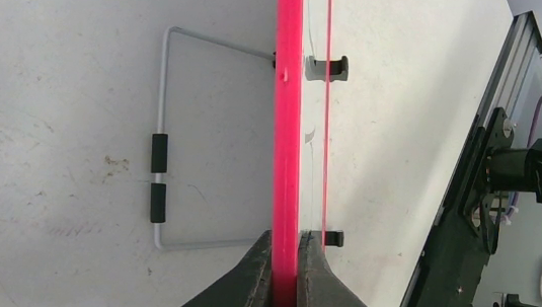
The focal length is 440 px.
The scene depth at the spot at pixel <152, 250> is 301 mm.
The distance from the camera to the spot at pixel <453, 290> is 559 mm.
The range from the camera to the spot at pixel <423, 23> is 528 mm.
The spot at pixel <250, 136> is at a depth of 358 mm.
Of the spot at pixel <374, 285> and the spot at pixel <10, 86>, the more remote from the camera is the spot at pixel <374, 285>.
The distance from the camera to the spot at pixel <53, 169> comes out to 265 mm.
